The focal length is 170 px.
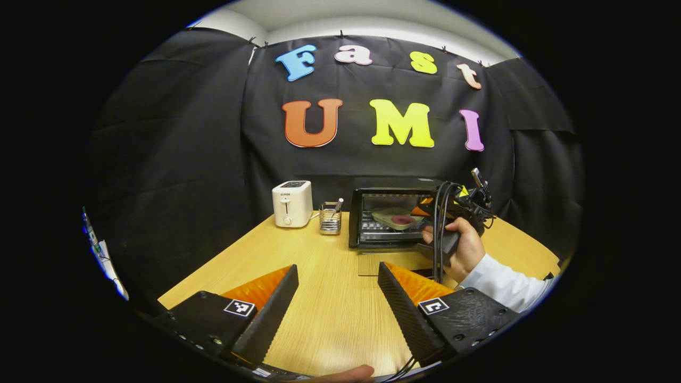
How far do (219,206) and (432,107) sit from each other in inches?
47.51

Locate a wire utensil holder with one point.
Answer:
(330, 218)

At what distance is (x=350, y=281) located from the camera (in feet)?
1.038

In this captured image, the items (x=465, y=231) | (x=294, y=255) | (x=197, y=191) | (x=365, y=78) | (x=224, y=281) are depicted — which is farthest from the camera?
(x=365, y=78)

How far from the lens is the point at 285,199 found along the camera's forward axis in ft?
1.805

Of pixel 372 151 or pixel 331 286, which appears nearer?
pixel 331 286

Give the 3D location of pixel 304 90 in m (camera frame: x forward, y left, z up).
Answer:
(0.724, 0.178, 0.628)

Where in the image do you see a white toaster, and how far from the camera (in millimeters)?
(291, 203), 555 millimeters

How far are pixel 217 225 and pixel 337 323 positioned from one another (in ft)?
2.372

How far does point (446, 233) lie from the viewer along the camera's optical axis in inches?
9.17

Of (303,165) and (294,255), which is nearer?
(294,255)

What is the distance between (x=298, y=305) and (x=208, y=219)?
630 mm

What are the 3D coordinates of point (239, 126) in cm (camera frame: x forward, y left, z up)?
(68.2, 49.4, 39.1)

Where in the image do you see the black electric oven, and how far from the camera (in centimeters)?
(372, 234), 46.3 centimeters

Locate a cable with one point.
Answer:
(438,234)

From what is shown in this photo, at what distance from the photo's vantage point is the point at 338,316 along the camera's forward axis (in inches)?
8.60

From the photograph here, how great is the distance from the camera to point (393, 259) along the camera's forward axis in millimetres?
385

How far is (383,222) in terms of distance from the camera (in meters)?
0.503

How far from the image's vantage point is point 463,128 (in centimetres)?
67.2

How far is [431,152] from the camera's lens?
2.405ft

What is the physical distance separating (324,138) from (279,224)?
0.493 m

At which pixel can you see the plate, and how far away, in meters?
(395,218), 0.507 meters
